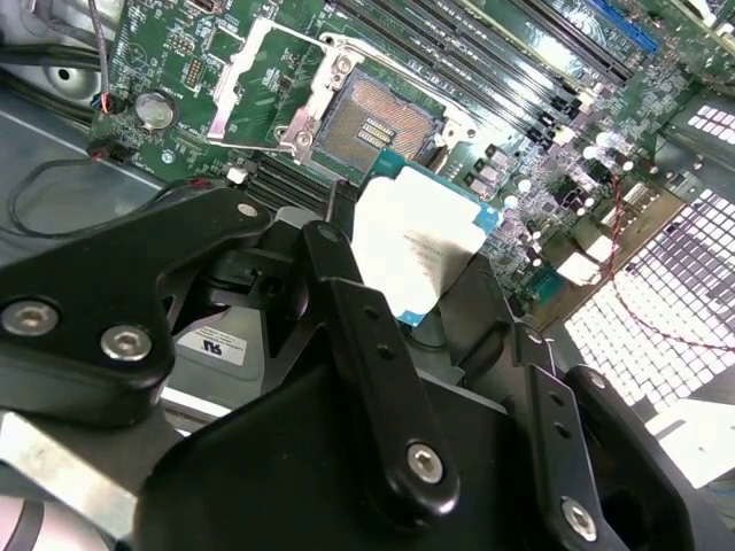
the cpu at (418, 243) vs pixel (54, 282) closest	Pixel (54, 282).
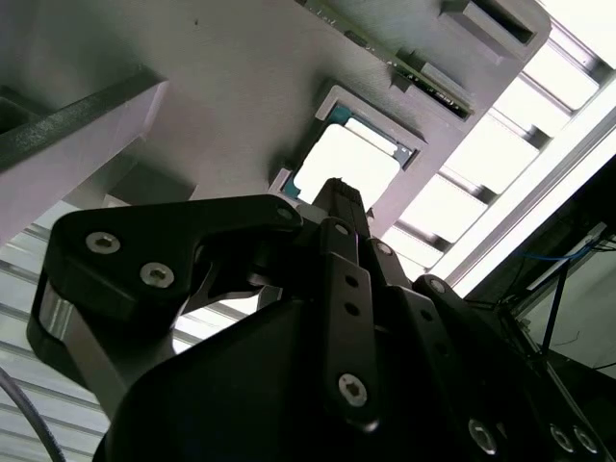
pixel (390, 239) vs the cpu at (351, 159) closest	The cpu at (351, 159).
